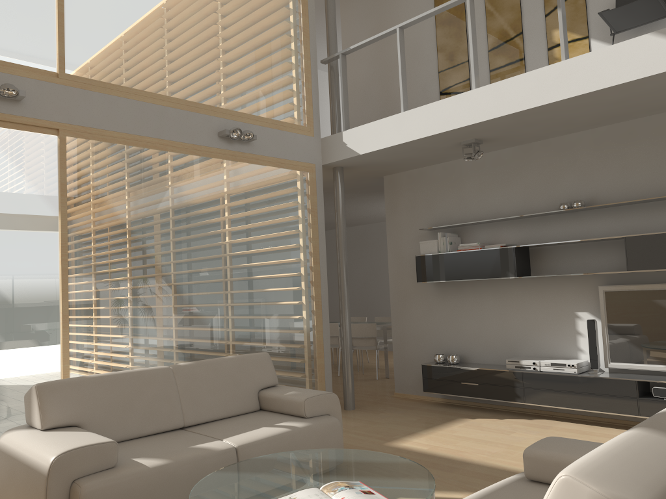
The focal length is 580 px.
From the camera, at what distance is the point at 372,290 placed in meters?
12.3

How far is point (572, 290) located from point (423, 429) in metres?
1.93

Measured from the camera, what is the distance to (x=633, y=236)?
4.82 metres

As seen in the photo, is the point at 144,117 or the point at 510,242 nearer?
the point at 144,117

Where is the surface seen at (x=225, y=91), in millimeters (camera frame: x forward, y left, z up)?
(5543, 1034, 1522)

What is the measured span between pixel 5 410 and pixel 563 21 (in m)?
5.05

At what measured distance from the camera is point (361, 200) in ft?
29.7

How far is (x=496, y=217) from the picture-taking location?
6057 millimetres

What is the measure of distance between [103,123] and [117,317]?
157 centimetres

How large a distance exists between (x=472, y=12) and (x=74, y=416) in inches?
177

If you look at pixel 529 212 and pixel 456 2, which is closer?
pixel 456 2

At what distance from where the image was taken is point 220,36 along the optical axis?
5.55 meters

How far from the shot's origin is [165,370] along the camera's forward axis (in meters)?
4.01

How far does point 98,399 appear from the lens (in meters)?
3.61

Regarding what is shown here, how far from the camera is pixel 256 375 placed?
445 centimetres

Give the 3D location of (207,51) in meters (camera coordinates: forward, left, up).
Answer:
(5.44, 1.18, 1.87)

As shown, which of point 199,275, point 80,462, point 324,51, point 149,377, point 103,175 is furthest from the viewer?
point 324,51

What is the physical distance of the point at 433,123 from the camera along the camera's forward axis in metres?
5.31

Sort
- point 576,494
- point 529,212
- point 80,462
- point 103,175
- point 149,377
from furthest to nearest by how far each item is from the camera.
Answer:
point 529,212 > point 103,175 > point 149,377 > point 80,462 > point 576,494

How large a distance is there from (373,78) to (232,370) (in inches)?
176

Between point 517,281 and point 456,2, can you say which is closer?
point 456,2

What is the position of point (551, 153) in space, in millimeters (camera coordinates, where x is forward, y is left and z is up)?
(5645, -2136, 945)

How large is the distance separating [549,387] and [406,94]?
310 centimetres
